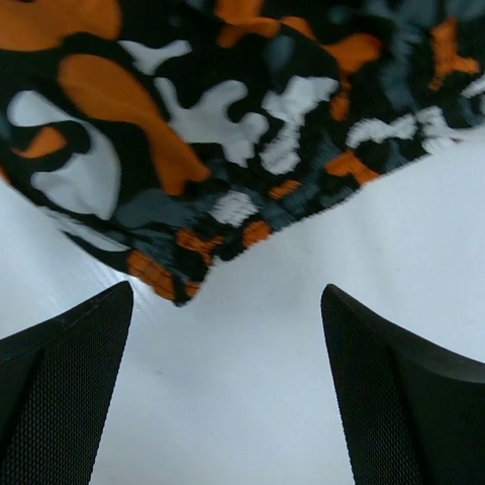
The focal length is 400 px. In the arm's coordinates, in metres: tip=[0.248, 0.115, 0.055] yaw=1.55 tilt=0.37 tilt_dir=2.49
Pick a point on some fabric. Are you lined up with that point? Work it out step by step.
Fabric: pixel (67, 85)
Going straight down, the gripper lands at: (214, 250)
Offset right in the image ≈ -0.041 m
Offset up in the image ≈ 0.074 m
Image right, in the arm's axes = (cos(yaw), sin(yaw)) = (cos(1.55), sin(1.55)) = (0.021, 1.000)
Image up, in the arm's axes = (-sin(yaw), cos(yaw)) = (-1.000, 0.021)
Move = offset right * image right + offset up * image up = -0.041 * (0.021, 1.000) + 0.074 * (-1.000, 0.021) = (-0.075, -0.039) m
Target = tip + move = (0.248, 0.115) + (-0.075, -0.039) = (0.173, 0.076) m
Length of the move = sqrt((-0.075)^2 + (-0.039)^2) = 0.085 m
Lined up (within 0.02 m)? 0.085 >= 0.02, so no
